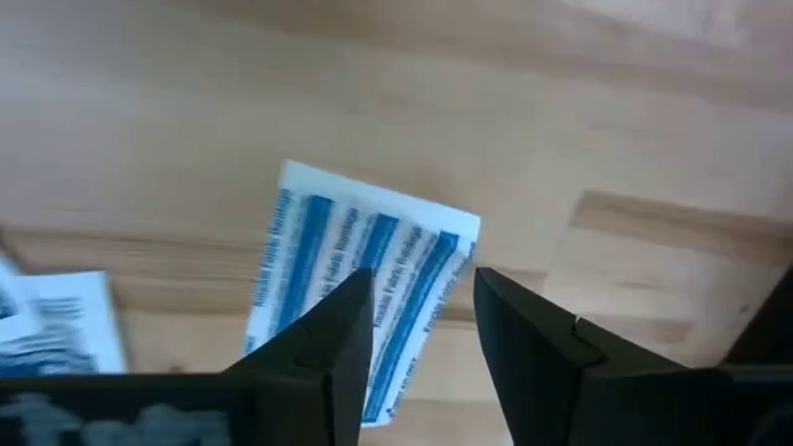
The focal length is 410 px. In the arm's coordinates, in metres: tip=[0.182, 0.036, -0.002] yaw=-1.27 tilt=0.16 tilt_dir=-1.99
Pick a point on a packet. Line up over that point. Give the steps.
Packet: at (325, 254)
Going straight down, the gripper lands at: (424, 263)
Error right in the image ≈ -0.029 m
Error up in the image ≈ 0.006 m
Image right, in the arm's axes = (cos(yaw), sin(yaw)) = (cos(-1.27), sin(-1.27)) = (0.296, -0.955)
Image up, in the arm's axes = (-sin(yaw), cos(yaw)) = (0.955, 0.296)
Move = error right * image right + error up * image up = -0.029 * (0.296, -0.955) + 0.006 * (0.955, 0.296) = (-0.003, 0.029) m
New position = tip + move = (0.182, 0.036) + (-0.003, 0.029) = (0.179, 0.065) m
Distance to move = sqrt((-0.003)^2 + 0.029^2) = 0.029 m
Already lined up (within 0.02 m)? 0.029 >= 0.02, so no
